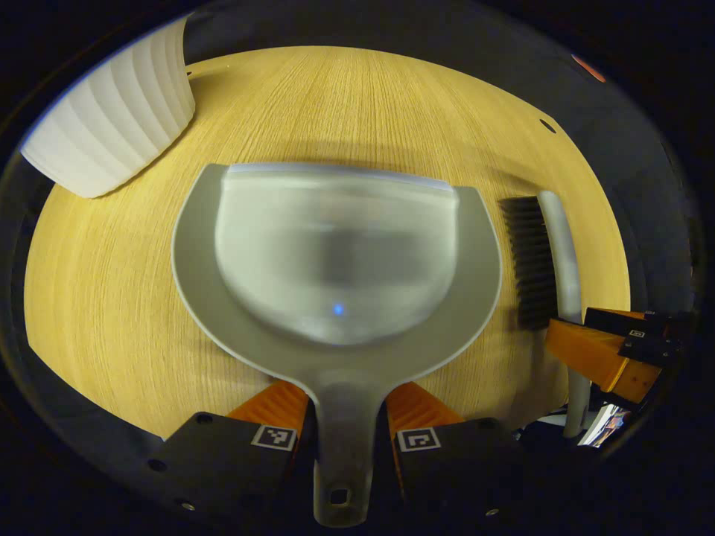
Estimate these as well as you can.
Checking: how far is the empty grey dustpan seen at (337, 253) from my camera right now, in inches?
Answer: The empty grey dustpan seen at (337, 253) sits about 5.6 inches away.
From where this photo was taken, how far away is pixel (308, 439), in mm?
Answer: Its depth is about 64 millimeters.
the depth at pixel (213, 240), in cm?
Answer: Around 13.1 centimeters.
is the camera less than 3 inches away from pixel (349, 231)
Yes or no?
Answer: No
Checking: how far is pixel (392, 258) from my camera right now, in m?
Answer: 0.147 meters.
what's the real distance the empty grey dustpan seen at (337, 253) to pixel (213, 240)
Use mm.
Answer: It comes to 81 millimeters.
